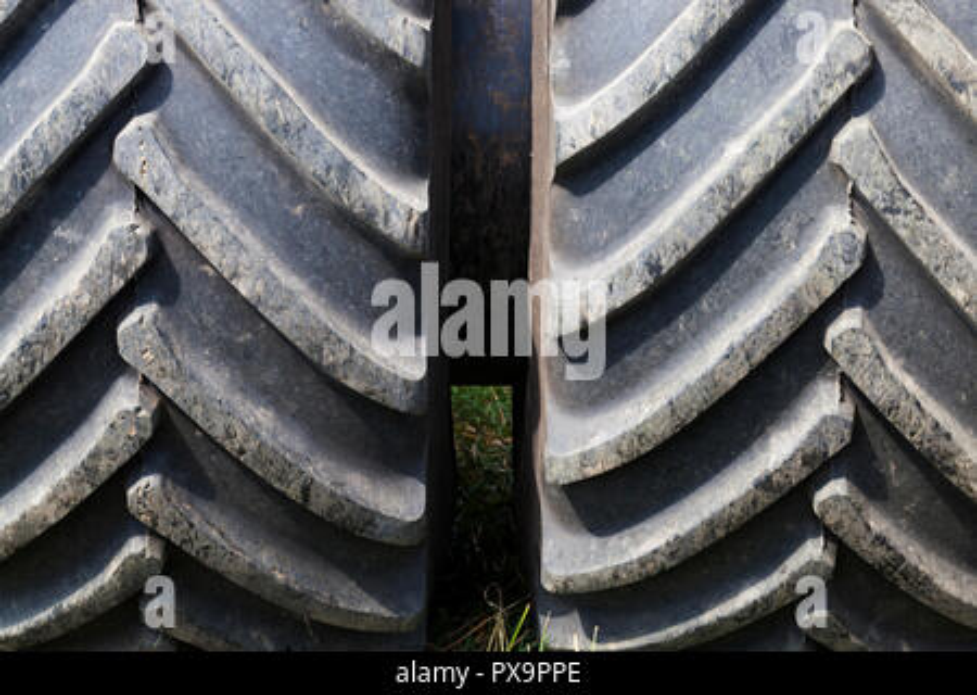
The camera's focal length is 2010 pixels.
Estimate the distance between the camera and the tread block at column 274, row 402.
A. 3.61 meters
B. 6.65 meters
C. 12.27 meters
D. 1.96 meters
D. 1.96 meters

